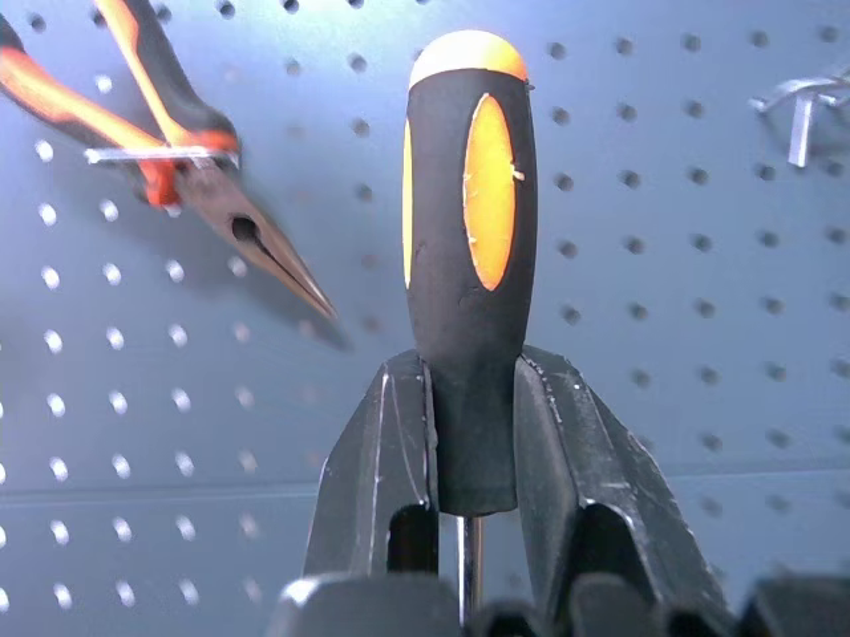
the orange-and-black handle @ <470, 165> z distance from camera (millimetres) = 87
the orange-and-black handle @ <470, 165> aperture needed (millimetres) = 23
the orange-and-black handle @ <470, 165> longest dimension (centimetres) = 8.3
